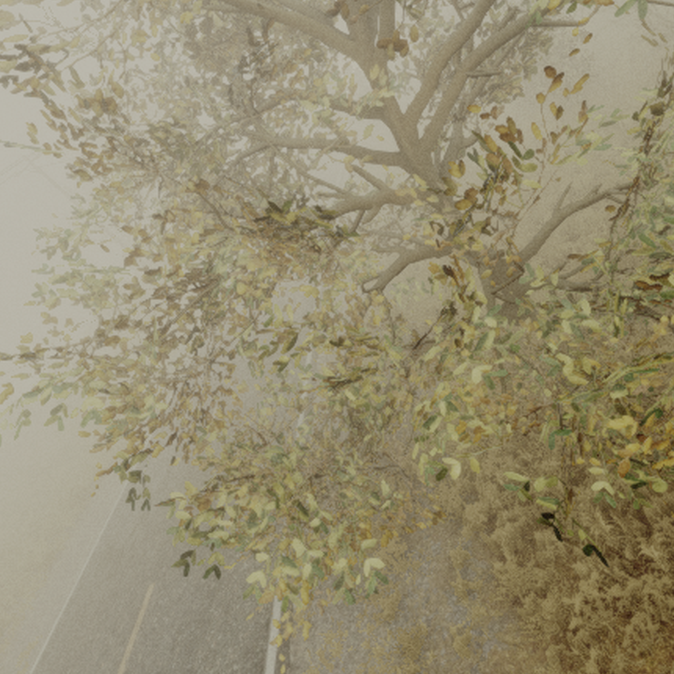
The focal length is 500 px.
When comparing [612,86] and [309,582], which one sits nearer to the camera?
[309,582]

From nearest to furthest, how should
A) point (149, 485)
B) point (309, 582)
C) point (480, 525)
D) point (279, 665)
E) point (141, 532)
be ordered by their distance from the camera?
point (309, 582), point (480, 525), point (279, 665), point (141, 532), point (149, 485)

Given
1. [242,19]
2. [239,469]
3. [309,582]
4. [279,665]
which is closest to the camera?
[309,582]

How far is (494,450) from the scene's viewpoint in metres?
8.39

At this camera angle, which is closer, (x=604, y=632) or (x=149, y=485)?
(x=604, y=632)

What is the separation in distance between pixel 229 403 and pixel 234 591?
22.7 ft

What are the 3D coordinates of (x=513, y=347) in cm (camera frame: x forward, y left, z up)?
(384, -139, -6)

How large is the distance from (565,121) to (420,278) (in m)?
7.55

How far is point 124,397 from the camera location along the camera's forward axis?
496 centimetres

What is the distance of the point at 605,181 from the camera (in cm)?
1110

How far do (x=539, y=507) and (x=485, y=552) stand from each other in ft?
3.41

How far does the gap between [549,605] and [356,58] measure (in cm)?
686

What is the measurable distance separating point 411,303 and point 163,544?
8.33m

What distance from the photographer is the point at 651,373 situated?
287 centimetres

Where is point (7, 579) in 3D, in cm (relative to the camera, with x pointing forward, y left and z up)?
(1819, 1030, -745)

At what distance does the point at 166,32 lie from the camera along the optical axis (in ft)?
27.6

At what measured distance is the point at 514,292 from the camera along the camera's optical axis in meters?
7.29

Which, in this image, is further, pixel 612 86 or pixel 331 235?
pixel 612 86

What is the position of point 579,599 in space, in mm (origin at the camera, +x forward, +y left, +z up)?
(5786, -2744, -2882)

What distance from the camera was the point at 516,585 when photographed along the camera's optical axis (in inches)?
267

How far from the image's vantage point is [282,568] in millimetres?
4480

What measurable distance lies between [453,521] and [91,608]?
9415mm

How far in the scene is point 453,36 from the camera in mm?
5187
